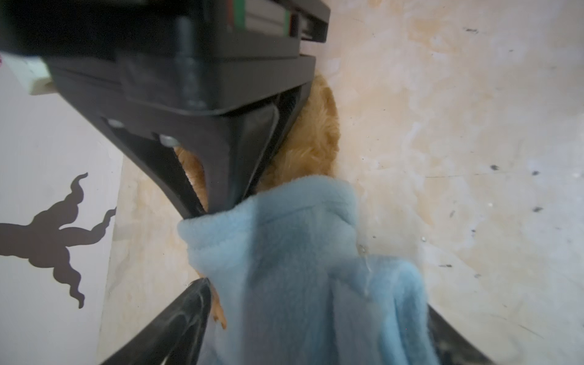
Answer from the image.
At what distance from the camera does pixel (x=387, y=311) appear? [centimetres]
Roughly 6.9 centimetres.
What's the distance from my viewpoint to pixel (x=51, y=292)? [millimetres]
Its depth is about 408 millimetres.
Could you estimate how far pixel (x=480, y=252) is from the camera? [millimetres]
It's about 114 millimetres away.
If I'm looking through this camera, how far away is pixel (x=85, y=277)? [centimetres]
Around 44.0 centimetres.
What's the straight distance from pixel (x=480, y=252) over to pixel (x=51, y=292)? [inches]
25.7 inches or so.
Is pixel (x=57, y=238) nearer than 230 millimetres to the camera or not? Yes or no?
no
